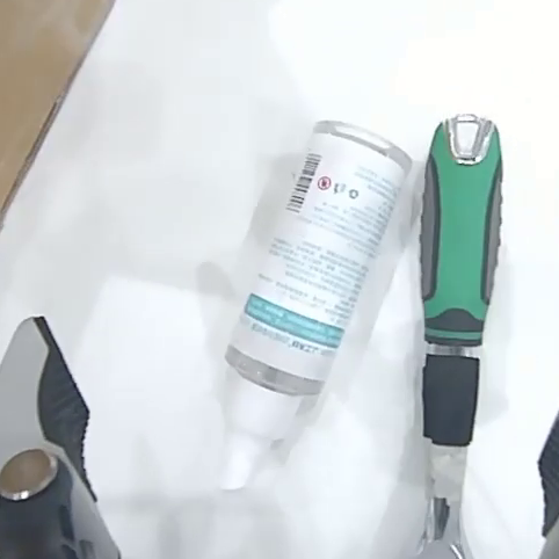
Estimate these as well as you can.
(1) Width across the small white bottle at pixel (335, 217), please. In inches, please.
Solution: It measures about 1.5 in.
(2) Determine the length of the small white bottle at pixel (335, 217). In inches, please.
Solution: 5.5 in or so.
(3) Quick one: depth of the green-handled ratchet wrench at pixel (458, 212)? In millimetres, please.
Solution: Close to 199 mm.
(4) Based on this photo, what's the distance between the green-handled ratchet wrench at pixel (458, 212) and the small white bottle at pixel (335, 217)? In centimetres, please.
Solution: Around 4.4 cm, point to point.
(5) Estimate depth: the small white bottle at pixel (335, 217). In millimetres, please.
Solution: 195 mm, roughly.
